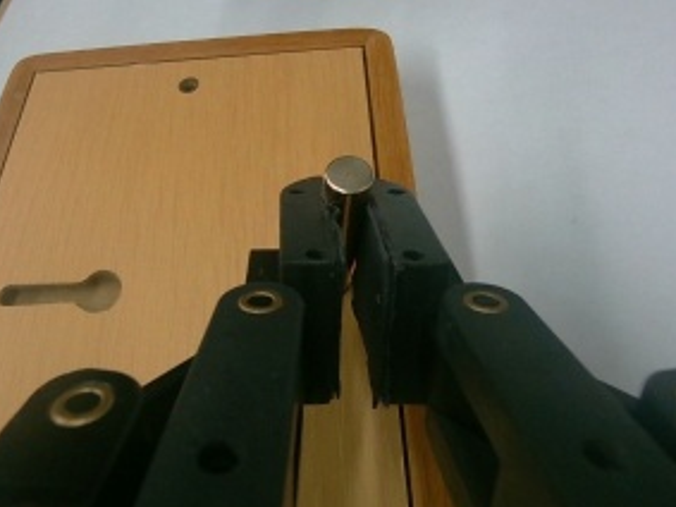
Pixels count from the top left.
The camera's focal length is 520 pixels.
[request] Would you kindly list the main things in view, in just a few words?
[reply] Black gripper, metal peg, wooden board, pale surface
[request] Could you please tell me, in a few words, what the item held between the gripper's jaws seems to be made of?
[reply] Shiny, silvery metal
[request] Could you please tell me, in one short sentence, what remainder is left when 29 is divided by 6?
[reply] The remainder is 5.
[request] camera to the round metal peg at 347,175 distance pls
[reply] Approximately 0.099 m.
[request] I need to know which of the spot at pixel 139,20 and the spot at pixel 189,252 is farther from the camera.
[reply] The spot at pixel 139,20.
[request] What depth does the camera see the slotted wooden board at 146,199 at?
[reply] Approximately 0.131 m.
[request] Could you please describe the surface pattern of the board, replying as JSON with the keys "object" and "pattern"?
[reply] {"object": "board", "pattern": "fine wood grain"}
